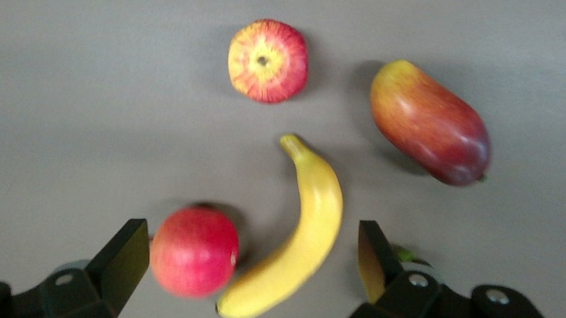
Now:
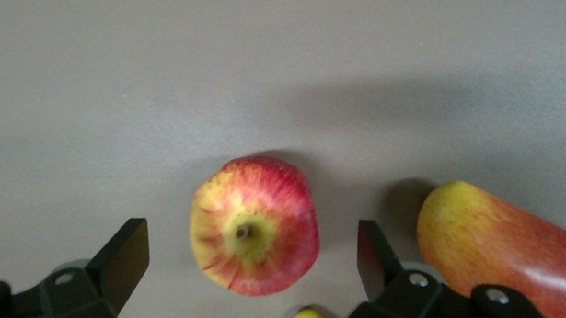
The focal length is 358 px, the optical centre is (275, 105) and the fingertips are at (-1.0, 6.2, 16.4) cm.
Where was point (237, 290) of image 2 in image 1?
[252, 96]
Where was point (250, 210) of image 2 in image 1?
[268, 47]
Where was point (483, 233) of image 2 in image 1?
[408, 87]
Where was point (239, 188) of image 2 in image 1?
[264, 33]
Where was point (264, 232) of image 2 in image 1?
[275, 62]
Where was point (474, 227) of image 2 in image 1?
[403, 83]
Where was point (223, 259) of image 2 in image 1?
[247, 74]
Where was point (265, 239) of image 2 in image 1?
[275, 66]
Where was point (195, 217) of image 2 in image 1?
[233, 46]
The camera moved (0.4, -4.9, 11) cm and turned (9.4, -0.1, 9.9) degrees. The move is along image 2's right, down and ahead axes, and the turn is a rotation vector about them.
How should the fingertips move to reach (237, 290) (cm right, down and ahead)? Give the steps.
Same point in image 1: (252, 96)
Lens distortion: small
With the camera's turn undone = (252, 96) rotated by (-9.4, 0.1, -9.9) degrees = (256, 159)
Disparity in y = 159 - 290 = -131 px
Pixels from centre = 159 - 105 = 54 px
Depth = (focal length * move down - pixels from centre * move ahead) / disparity = (358 * (-4.9) - 54 * 11) / (-131) = (-1754.2 - 594) / (-131) = -2348.2 / (-131) = 17.9 cm
Right of the camera ~ -1.9 cm
Down from the camera ~ 9.4 cm
Offset = (right, down, depth) - fingertips = (-1.9, 9.4, 17.9) - (-1.0, 6.2, 16.4) = (-0.9, 3.2, 1.5) cm
If I closed now, would that point be between the fingertips? no
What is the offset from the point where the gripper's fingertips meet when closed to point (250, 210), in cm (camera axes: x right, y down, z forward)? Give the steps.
Same point in image 1: (268, 47)
Lens distortion: small
With the camera's turn undone = (268, 47) rotated by (-9.4, 0.1, -9.9) degrees = (264, 108)
Disparity in y = 108 - 210 = -102 px
Pixels from centre = 108 - 105 = 3 px
Depth = (focal length * move down - pixels from centre * move ahead) / disparity = (358 * (-4.9) - 3 * 11) / (-102) = (-1754.2 - 33) / (-102) = -1787.2 / (-102) = 17.5 cm
Right of the camera = (x - centre x) * depth / focal length = (250 - 275) * 17.5 / 358 = -1.2 cm
Down from the camera = (y - centre y) * depth / focal length = (210 - 105) * 17.5 / 358 = 5.1 cm
Offset = (right, down, depth) - fingertips = (-1.2, 5.1, 17.5) - (-1.0, 6.2, 16.4) = (-0.2, -1.1, 1.1) cm
If I closed now, would that point be between the fingertips? maybe
